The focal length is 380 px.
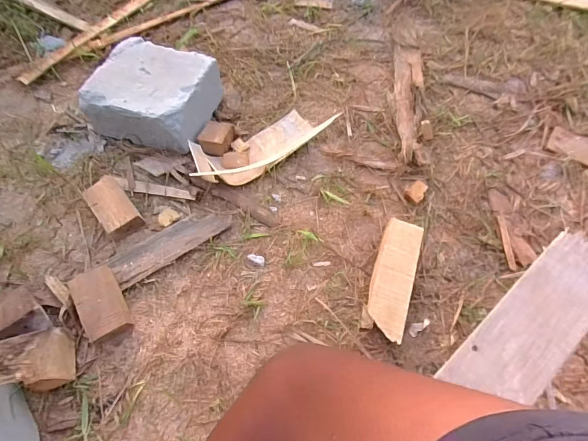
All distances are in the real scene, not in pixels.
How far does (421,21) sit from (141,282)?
2.675 feet

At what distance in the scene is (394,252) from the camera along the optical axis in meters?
0.59

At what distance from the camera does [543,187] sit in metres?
0.69

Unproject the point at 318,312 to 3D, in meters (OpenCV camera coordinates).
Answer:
(0.038, 0.145, 0.589)

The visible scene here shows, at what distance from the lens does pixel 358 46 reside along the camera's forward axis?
84.6 centimetres

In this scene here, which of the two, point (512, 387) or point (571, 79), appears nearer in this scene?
point (512, 387)

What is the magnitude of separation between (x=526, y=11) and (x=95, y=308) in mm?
1063

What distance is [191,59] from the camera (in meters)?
0.69

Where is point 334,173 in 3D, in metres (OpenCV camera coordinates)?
(0.076, -0.087, 0.702)

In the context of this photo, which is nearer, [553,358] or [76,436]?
[553,358]

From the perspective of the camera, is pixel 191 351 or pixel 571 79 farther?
pixel 571 79

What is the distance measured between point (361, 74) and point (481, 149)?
292mm

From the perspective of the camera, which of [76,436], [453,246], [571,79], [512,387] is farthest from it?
[571,79]

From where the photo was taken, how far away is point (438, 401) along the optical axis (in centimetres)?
15.5

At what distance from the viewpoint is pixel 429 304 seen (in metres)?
0.60

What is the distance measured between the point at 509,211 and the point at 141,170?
662mm

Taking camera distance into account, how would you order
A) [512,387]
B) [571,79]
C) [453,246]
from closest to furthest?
[512,387], [453,246], [571,79]

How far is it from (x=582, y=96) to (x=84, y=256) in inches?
39.01

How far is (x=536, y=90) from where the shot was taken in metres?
0.77

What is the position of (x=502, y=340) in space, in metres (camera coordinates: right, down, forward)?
(0.236, 0.135, 0.426)

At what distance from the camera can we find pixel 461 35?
0.84 metres

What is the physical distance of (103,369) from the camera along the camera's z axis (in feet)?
1.83

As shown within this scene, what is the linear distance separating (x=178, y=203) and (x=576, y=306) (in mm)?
594
